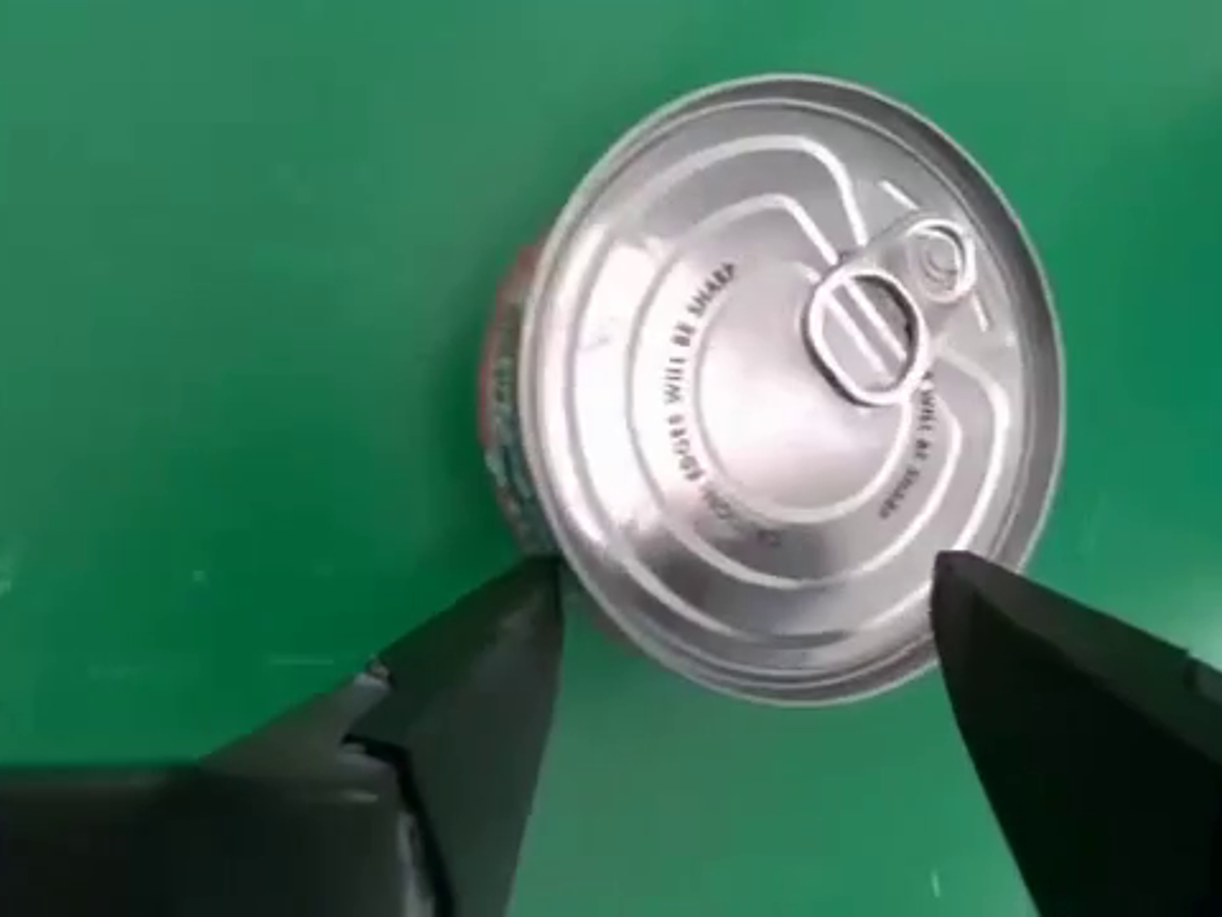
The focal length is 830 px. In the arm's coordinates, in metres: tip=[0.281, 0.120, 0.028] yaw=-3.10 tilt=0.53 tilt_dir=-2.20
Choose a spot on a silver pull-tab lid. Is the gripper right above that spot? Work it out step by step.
Silver pull-tab lid: pixel (775, 385)
Where the gripper would land: (738, 598)
Offset right in the picture: about 0.003 m
Offset up in the picture: about 0.028 m
Picture right, in the arm's axes = (cos(yaw), sin(yaw)) = (cos(-3.10), sin(-3.10)) = (-0.999, -0.042)
Picture up, in the arm's axes = (-sin(yaw), cos(yaw)) = (0.042, -0.999)
Move = offset right * picture right + offset up * picture up = 0.003 * (-0.999, -0.042) + 0.028 * (0.042, -0.999) = (-0.002, -0.028) m
Goal = tip + move = (0.281, 0.120) + (-0.002, -0.028) = (0.279, 0.092) m
Length of the move = sqrt((-0.002)^2 + (-0.028)^2) = 0.028 m
Lined up (within 0.02 m)? 0.028 >= 0.02, so no
